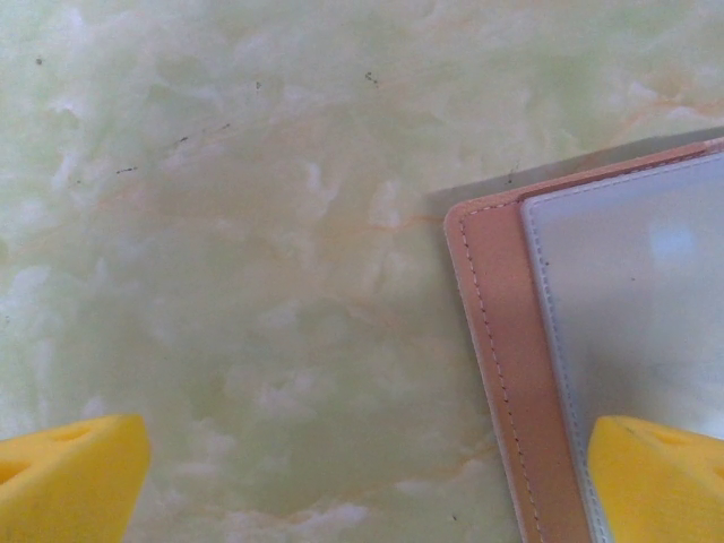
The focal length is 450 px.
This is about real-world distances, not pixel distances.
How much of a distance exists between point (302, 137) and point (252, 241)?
0.029 m

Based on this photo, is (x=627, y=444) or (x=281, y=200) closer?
(x=627, y=444)

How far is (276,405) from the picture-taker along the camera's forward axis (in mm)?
108

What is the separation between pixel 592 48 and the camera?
10.8 centimetres

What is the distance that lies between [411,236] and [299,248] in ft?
0.091

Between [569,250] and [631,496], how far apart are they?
0.170 ft

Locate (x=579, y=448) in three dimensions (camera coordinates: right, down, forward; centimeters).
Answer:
(5.0, 4.1, 10.1)

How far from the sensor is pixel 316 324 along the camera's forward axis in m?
0.108

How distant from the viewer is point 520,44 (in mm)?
109

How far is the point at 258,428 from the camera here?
0.353 ft

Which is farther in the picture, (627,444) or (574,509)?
(574,509)

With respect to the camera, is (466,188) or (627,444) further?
(466,188)

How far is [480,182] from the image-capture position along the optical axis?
0.108 m

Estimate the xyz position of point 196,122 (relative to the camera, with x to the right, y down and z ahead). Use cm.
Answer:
(-4.3, -3.8, 11.5)

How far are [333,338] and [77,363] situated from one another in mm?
66

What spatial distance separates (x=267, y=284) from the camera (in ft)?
0.361

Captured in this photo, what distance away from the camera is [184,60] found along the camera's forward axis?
0.116 m

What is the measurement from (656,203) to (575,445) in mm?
59

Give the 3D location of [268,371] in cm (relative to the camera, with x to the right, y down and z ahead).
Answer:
(-2.3, 2.5, 10.8)

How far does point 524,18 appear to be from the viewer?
0.110 m

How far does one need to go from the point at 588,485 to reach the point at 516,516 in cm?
1.8
